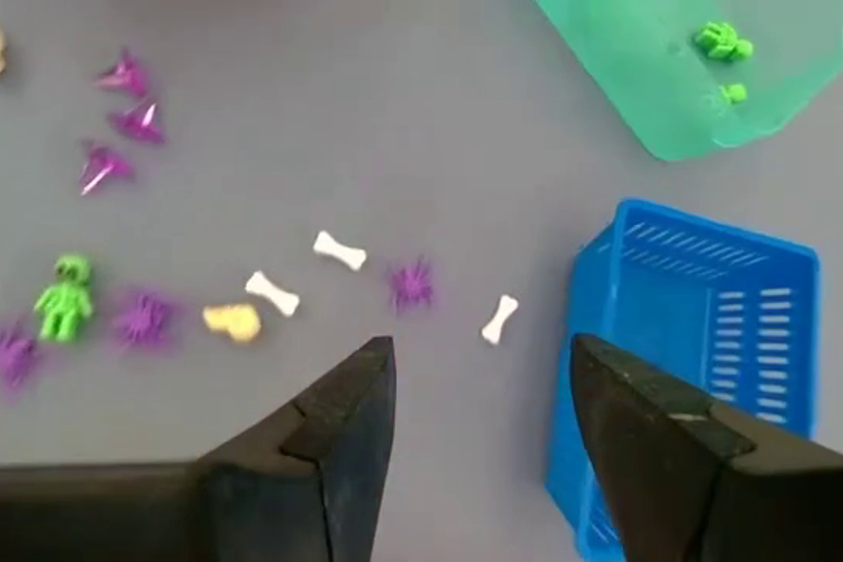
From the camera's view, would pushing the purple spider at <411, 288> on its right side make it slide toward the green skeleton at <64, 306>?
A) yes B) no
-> A)
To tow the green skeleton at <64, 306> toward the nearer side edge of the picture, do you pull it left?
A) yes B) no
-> A)
